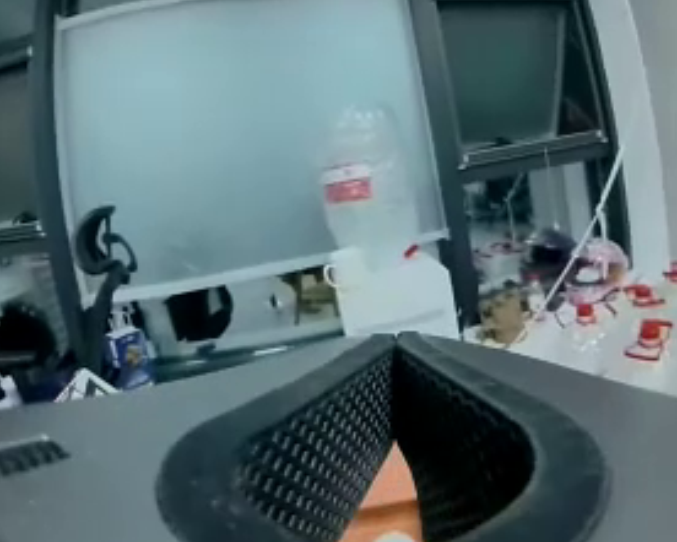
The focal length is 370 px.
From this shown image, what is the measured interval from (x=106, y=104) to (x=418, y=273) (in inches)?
55.52

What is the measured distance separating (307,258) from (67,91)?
1.260 meters

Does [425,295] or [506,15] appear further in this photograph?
[506,15]

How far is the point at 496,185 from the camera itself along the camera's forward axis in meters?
1.856

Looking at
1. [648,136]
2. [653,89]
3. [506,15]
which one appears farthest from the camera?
[506,15]

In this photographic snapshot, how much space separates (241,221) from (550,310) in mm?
1350

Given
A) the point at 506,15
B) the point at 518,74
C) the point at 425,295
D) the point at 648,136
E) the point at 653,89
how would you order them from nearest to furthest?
1. the point at 425,295
2. the point at 653,89
3. the point at 648,136
4. the point at 506,15
5. the point at 518,74

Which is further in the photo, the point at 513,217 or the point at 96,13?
the point at 513,217

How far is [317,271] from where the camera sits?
1634 mm

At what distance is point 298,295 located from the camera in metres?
1.669

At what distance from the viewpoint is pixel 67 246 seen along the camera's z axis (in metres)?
1.456

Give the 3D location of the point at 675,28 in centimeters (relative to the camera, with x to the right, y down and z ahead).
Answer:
(129.4, -84.4, 84.1)

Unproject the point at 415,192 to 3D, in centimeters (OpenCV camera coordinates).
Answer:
(32.0, -32.0, 151.0)

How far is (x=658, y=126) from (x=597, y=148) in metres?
0.326

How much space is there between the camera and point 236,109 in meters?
1.394

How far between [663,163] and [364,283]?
4.565 feet

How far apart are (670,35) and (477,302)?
1.392m

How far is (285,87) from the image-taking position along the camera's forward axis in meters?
1.380

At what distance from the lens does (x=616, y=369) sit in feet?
3.221

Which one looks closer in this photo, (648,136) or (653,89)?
(653,89)

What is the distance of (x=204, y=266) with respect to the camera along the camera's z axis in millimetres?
1562

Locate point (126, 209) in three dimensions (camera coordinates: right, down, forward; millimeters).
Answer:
(-886, -208, 1485)

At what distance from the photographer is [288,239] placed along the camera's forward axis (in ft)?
5.092
